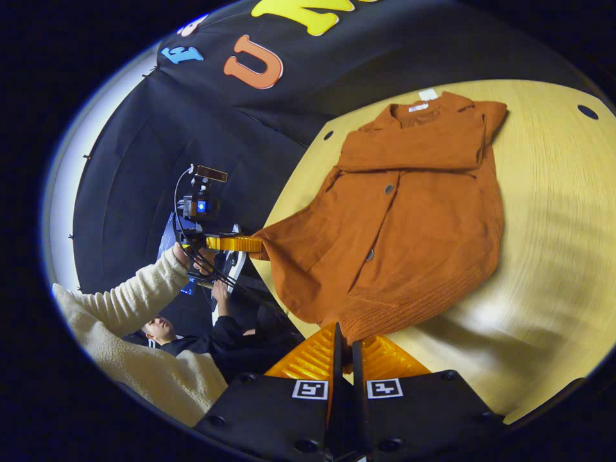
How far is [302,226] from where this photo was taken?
45.9cm

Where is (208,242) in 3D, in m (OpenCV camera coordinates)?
(-0.222, 0.026, 0.420)

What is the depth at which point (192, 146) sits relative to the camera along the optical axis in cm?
101.1

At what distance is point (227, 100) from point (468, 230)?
1096 mm

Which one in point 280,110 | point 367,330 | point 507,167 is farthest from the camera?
point 280,110

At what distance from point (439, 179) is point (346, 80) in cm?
56.3

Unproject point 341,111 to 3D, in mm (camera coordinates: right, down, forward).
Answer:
(119, -603, 774)

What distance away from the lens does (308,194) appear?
70.2cm

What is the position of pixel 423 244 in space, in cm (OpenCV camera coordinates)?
(14.2, 1.9, 22.9)

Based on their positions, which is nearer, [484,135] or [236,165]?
[484,135]

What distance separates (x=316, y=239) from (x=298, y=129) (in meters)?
0.877

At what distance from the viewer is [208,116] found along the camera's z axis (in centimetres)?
79.2

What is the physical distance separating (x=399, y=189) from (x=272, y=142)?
3.004ft

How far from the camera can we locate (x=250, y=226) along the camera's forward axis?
62.39 inches

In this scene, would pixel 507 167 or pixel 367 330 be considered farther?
pixel 507 167

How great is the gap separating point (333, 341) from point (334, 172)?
0.444 m

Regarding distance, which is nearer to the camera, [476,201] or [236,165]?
[476,201]

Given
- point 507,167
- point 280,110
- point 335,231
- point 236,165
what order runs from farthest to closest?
point 236,165
point 280,110
point 335,231
point 507,167

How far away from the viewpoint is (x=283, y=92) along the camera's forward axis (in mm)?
665

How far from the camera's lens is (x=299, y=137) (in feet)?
3.491

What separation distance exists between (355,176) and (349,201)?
75mm

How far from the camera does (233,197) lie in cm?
141.5

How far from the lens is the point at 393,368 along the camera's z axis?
0.236ft
